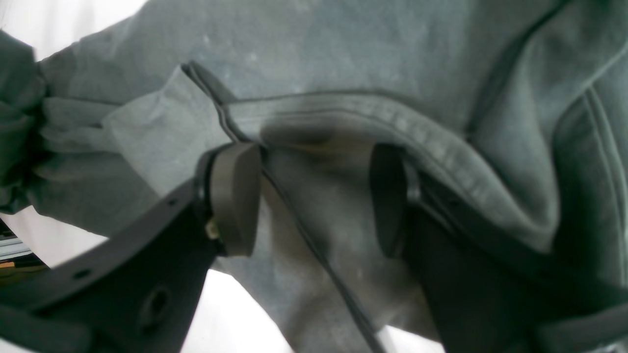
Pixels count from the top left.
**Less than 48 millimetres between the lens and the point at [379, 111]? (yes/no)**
no

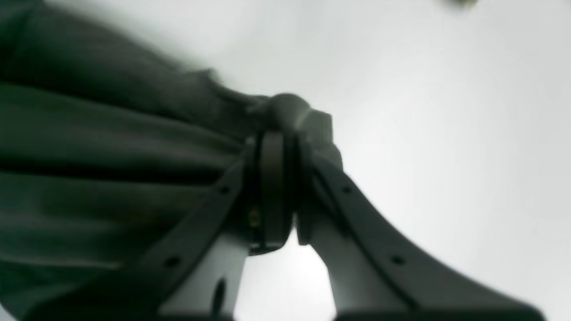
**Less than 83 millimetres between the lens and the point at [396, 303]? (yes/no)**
yes

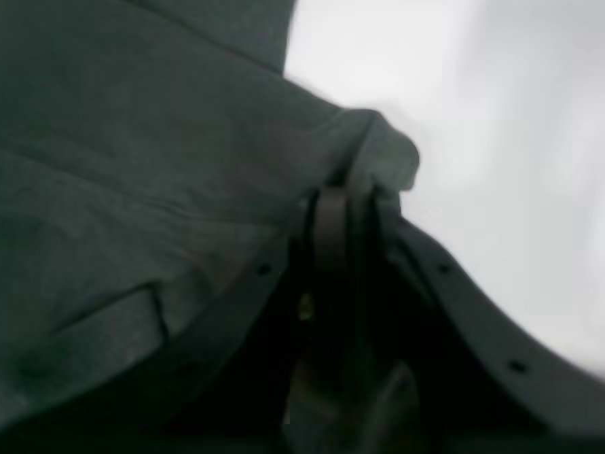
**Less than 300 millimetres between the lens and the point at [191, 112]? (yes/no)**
yes

